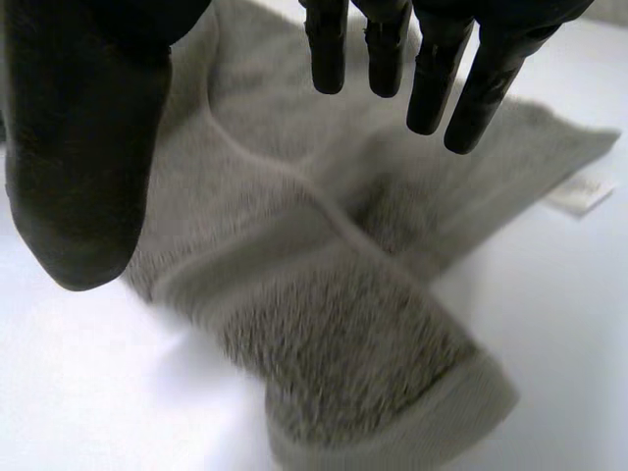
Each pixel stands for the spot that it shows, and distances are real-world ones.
Report the point-to-point distance between the point at x=597, y=26 and the point at x=565, y=158. Tell me briefly.
Estimated: 13 in.

Say the depth of the point at x=582, y=45. Answer in a sentence.
That's 19 in.

Compared with the point at x=565, y=158, is the point at x=551, y=54 closer to the camera?
No.

What's the distance to the point at x=585, y=32 from the camera position? Answer in a sentence.
It's 20 in away.

Estimate the distance that separates the point at x=551, y=54 and the point at x=582, y=45. Answer in a sentence.
The distance is about 2 in.

Who's farther from the camera here, the point at x=597, y=26 or the point at x=568, y=127? Answer in a sentence.
The more distant is the point at x=597, y=26.

